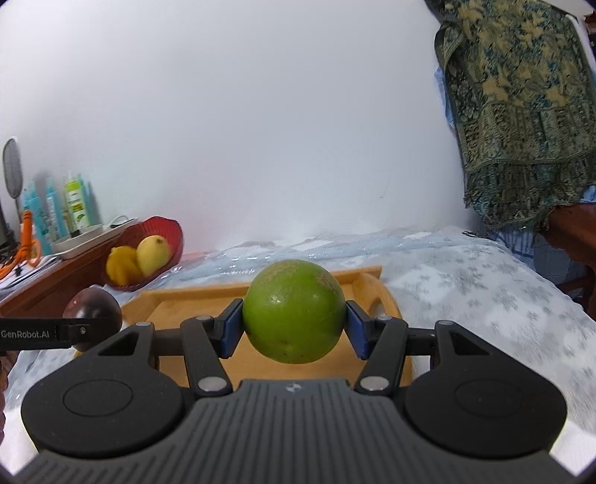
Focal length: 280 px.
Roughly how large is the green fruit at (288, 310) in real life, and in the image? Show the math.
Real span ≈ 4.7 cm
Edge pixels: (243, 306), (345, 317)
Apparent span = √((345 − 243)² + (317 − 306)²) = 103 px
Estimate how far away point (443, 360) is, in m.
0.063
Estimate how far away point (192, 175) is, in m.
0.712
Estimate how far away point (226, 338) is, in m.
0.098
